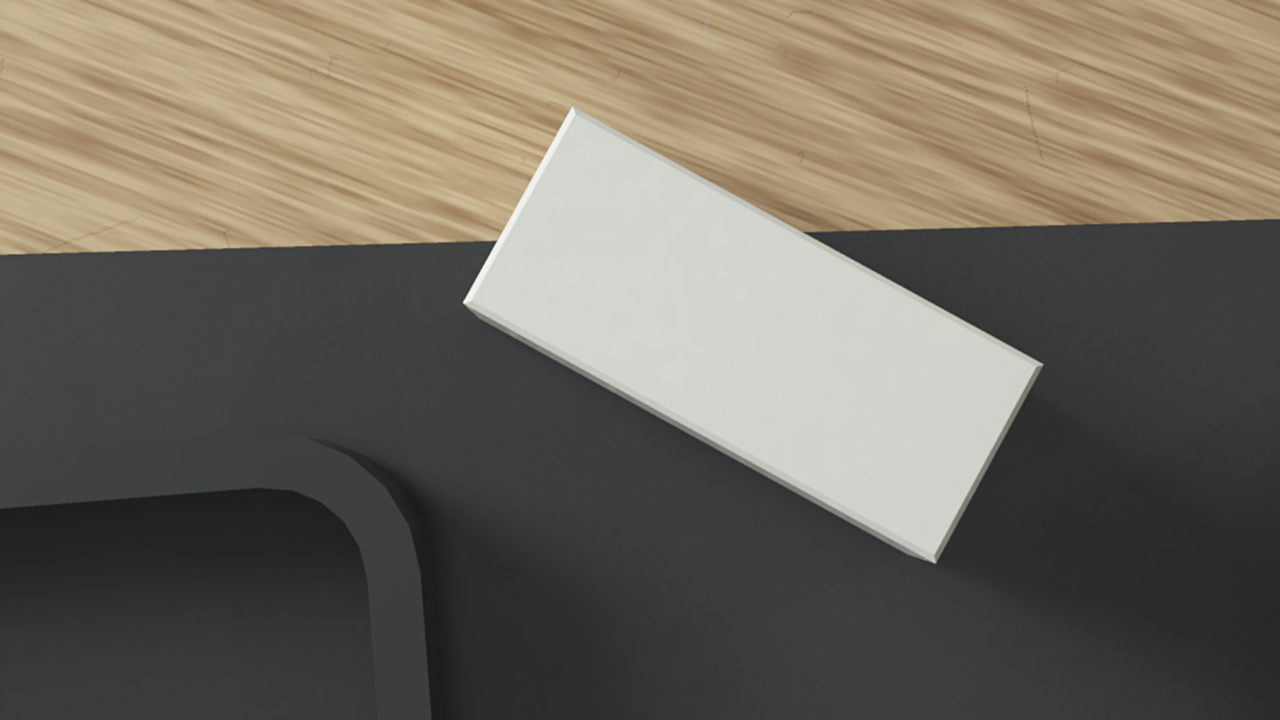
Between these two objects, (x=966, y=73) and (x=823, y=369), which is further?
(x=966, y=73)

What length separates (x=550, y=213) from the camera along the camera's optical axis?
276 millimetres

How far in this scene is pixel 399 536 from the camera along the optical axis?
11.20 inches

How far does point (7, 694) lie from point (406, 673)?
60mm

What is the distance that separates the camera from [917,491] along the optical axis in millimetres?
274

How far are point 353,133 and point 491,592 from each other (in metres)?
0.069

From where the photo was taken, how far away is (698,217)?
27.6 cm

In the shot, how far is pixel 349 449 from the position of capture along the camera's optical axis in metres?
0.303

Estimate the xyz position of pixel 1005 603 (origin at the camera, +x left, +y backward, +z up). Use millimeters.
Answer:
(-52, -304, -34)

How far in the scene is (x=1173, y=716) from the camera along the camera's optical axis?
303 mm

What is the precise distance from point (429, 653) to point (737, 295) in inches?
2.51

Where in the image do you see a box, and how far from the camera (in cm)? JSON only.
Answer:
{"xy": [752, 336], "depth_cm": 27.5}

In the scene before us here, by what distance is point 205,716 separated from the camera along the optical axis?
0.299 m

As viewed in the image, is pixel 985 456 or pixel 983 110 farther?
pixel 983 110

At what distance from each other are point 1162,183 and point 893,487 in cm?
6.9

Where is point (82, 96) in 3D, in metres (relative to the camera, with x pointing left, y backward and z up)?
(0.080, -0.309, 0.038)

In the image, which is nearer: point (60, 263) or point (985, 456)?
point (985, 456)

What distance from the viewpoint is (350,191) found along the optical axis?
0.309 metres
